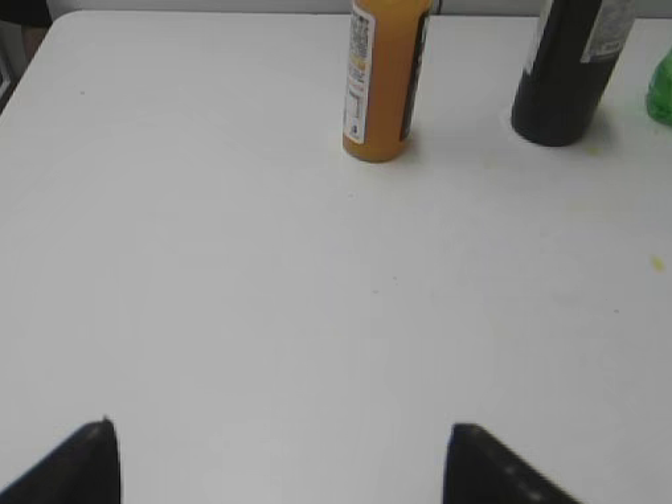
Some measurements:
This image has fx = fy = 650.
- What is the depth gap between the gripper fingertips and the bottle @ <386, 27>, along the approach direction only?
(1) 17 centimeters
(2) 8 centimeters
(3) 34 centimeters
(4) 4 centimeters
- 3
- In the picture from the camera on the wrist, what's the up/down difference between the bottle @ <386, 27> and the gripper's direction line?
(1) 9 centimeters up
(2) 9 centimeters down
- 1
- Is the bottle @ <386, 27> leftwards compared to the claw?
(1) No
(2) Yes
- 1
